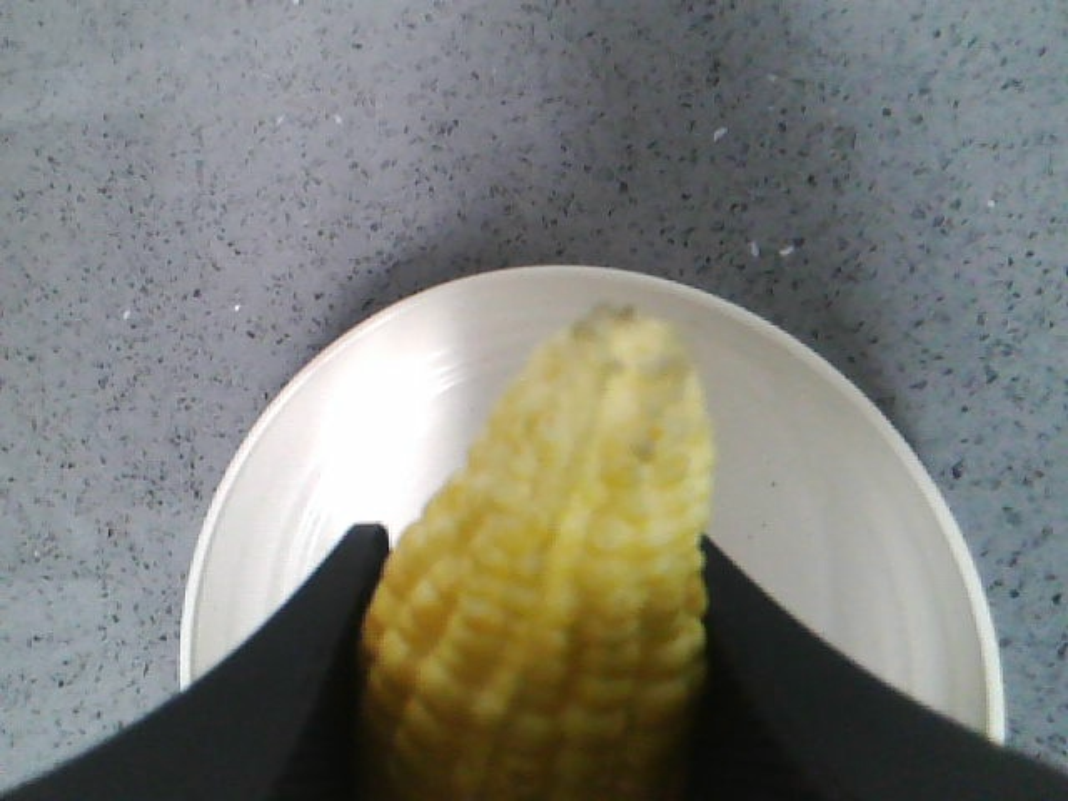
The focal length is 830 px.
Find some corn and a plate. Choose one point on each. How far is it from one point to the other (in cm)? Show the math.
Corn: pixel (531, 654), depth: about 8.2 cm
Plate: pixel (831, 516), depth: about 19.7 cm
Gap in the image plane: about 7.4 cm
Depth gap = 19.7 - 8.2 = 11.5 cm
Distance = sqrt(gap in the image plane^2 + depth gap^2) = sqrt(7.4^2 + 11.5^2) = 13.7 cm
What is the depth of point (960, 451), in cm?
20.8
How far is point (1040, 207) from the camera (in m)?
0.211
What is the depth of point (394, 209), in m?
0.254
